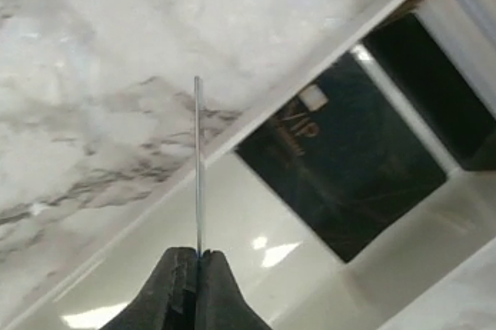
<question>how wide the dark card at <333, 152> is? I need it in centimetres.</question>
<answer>7.0</answer>
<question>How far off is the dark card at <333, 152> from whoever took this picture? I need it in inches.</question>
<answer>12.2</answer>
